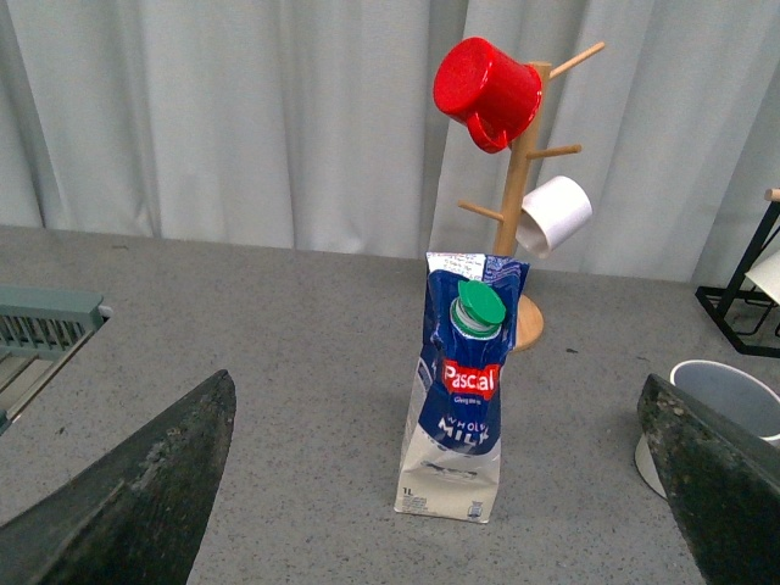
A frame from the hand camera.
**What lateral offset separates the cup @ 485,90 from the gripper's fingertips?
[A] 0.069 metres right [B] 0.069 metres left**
[A] 0.069 metres right

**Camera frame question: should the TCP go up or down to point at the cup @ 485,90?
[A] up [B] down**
[A] up

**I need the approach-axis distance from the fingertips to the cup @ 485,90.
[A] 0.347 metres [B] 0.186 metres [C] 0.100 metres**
[A] 0.347 metres

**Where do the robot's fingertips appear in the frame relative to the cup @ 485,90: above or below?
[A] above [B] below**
[B] below

